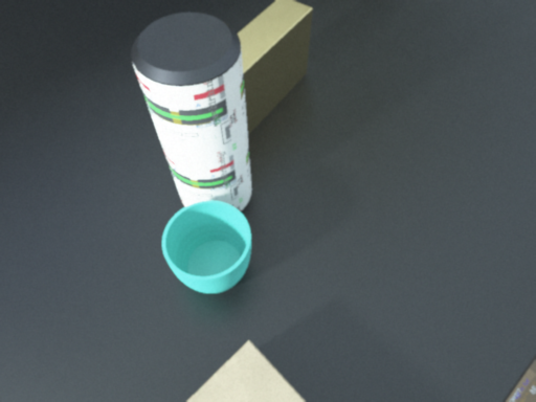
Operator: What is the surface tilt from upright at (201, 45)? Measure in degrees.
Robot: 90
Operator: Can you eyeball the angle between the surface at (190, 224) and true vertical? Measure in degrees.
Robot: 5
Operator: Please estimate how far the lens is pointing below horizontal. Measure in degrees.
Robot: 58
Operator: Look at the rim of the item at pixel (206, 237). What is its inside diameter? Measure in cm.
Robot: 4.9
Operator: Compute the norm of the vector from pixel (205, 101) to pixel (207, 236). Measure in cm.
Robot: 11.3
